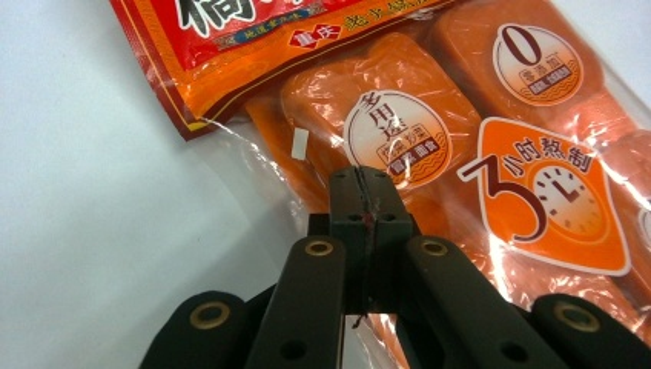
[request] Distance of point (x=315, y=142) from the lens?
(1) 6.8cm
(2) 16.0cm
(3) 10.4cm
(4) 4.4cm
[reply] 3
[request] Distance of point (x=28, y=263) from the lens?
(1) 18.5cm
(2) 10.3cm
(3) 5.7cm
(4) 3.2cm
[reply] 2
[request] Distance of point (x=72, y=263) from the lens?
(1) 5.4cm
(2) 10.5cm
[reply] 2
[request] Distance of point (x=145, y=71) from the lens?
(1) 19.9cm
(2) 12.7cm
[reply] 2
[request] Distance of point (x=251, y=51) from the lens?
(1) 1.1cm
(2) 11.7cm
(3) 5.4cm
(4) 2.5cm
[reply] 2
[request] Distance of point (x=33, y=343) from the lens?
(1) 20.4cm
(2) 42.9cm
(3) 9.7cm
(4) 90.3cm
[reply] 3
